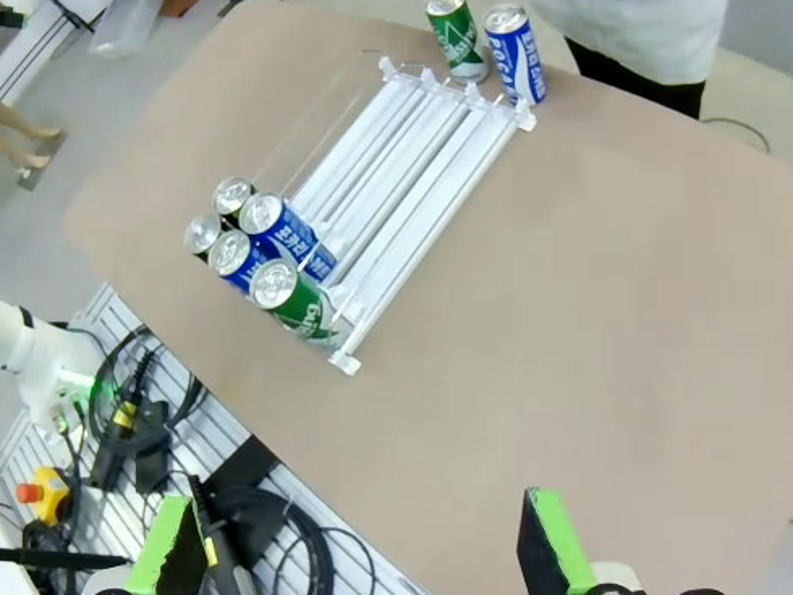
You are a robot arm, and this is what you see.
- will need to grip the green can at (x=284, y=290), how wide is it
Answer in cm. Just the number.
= 4.8
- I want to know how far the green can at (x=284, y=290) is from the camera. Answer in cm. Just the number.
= 54.6
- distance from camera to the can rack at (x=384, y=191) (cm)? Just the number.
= 71.6
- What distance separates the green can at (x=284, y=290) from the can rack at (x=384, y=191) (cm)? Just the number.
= 23.5
